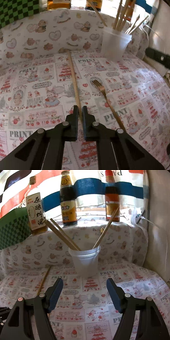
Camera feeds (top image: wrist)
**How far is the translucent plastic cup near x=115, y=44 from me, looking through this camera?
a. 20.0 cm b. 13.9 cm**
a. 20.0 cm

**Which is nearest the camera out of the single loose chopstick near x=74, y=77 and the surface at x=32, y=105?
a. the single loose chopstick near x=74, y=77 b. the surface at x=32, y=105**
b. the surface at x=32, y=105

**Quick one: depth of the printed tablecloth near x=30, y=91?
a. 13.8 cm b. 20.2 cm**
a. 13.8 cm

